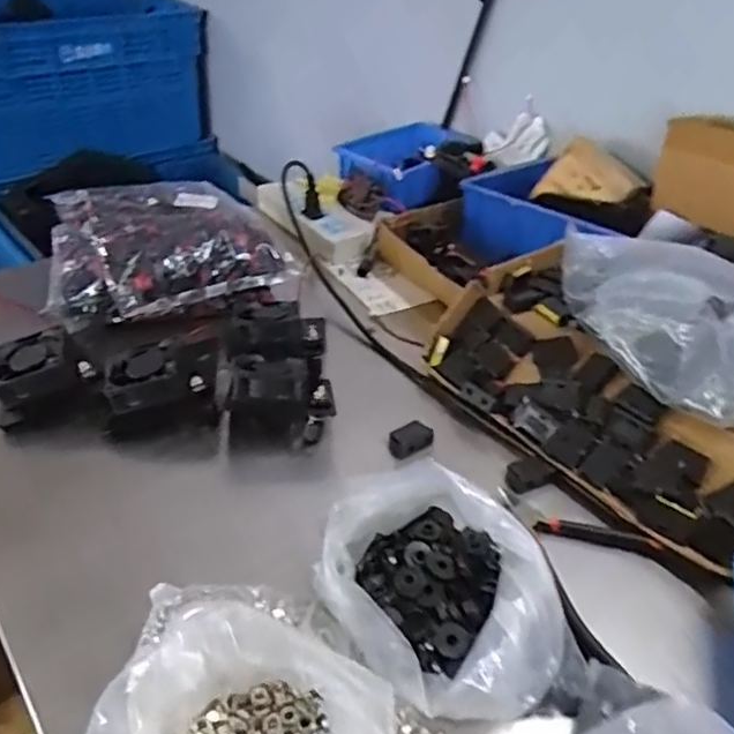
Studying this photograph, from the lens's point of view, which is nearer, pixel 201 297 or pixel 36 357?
pixel 36 357

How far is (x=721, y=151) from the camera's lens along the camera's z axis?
64.9 cm

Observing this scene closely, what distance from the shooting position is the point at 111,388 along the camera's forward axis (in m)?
0.526

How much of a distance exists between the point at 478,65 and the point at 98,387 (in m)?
0.728

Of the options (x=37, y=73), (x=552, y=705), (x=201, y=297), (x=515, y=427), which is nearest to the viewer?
(x=552, y=705)

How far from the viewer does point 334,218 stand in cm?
81.7

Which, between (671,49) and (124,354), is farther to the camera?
(671,49)

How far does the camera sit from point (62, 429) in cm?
54.1

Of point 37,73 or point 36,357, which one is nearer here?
point 36,357

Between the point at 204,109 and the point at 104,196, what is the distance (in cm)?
93.8

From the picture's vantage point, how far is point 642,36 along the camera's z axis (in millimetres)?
1010

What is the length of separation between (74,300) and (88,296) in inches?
0.52

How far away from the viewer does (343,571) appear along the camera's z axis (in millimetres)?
400

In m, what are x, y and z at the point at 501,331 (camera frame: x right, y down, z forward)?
(0.123, -0.032, 0.595)

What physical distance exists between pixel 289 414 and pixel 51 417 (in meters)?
0.197

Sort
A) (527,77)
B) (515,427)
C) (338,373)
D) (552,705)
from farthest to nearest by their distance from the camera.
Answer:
(527,77) > (338,373) > (515,427) > (552,705)

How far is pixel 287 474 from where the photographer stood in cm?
55.7

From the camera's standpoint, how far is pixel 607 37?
3.284 ft

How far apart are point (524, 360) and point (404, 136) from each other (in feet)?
1.779

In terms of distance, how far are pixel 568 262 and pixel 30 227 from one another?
1.282 meters

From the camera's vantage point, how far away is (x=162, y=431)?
54.6cm

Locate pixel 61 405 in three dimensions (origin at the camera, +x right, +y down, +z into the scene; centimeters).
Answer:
(-25.4, 3.2, 54.3)

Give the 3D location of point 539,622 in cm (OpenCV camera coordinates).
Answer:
(9.5, 14.0, 36.2)
